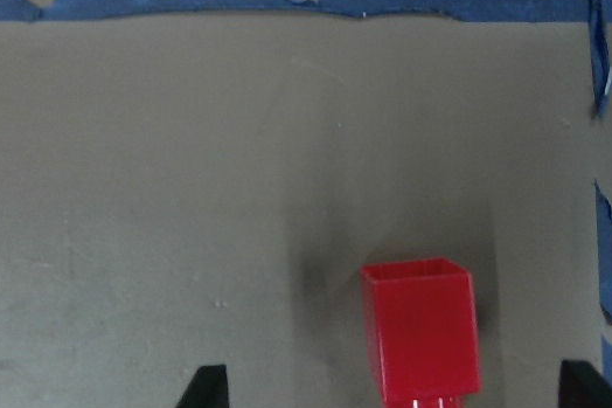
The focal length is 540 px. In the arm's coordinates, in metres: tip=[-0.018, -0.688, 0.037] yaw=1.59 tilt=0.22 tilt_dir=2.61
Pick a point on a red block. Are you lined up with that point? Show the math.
Red block: pixel (419, 302)
Going straight down, the gripper lands at: (389, 373)
Offset right in the picture ≈ 0.009 m
Offset up in the picture ≈ 0.020 m
Picture right, in the arm's axes = (cos(yaw), sin(yaw)) = (cos(1.59), sin(1.59)) = (-0.019, 1.000)
Picture up, in the arm's axes = (-sin(yaw), cos(yaw)) = (-1.000, -0.019)
Move = offset right * picture right + offset up * picture up = 0.009 * (-0.019, 1.000) + 0.020 * (-1.000, -0.019) = (-0.020, 0.009) m
New position = tip + move = (-0.018, -0.688) + (-0.020, 0.009) = (-0.038, -0.679) m
Distance to move = sqrt((-0.020)^2 + 0.009^2) = 0.022 m
Lined up (within 0.02 m)? 0.022 >= 0.02, so no
